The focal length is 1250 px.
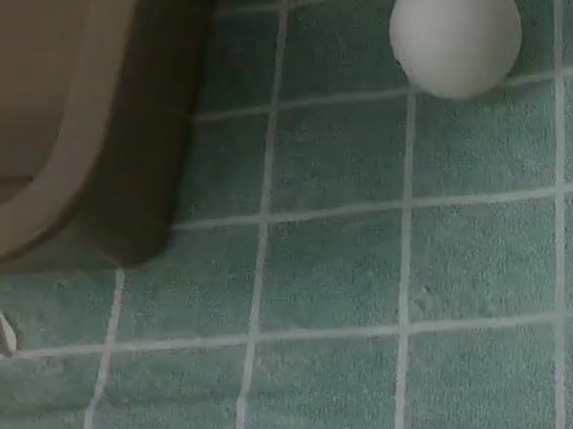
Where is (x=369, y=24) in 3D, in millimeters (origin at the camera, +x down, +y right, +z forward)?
(-65, 28, 426)

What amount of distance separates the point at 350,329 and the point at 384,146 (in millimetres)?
62

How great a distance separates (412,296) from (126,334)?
0.097 meters

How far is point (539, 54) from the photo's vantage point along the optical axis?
39.6 cm

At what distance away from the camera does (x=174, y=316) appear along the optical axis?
1.350 feet

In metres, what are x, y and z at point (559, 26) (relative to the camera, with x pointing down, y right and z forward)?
(-0.061, 0.088, 0.396)

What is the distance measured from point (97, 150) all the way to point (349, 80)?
116 mm

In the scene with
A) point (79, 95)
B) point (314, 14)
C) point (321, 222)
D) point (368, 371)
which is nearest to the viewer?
point (79, 95)

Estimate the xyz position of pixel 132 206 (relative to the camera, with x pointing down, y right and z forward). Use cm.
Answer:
(-0.2, -4.6, 39.2)

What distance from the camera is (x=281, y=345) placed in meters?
0.391

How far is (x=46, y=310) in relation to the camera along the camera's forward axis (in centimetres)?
43.3

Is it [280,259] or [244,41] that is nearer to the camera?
[280,259]

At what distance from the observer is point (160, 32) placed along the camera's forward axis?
0.398 m

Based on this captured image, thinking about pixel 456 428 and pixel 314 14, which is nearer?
pixel 456 428

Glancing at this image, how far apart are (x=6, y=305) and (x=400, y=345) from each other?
5.60 inches

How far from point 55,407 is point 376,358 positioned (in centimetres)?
10.9

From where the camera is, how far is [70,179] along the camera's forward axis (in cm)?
33.1

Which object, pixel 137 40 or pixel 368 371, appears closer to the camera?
pixel 137 40

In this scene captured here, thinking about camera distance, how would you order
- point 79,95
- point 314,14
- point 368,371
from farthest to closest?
point 314,14, point 368,371, point 79,95

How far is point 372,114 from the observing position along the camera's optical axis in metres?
0.411

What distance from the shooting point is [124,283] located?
424 millimetres

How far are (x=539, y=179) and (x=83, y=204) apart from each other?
0.137m

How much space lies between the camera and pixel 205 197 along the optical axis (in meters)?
0.426
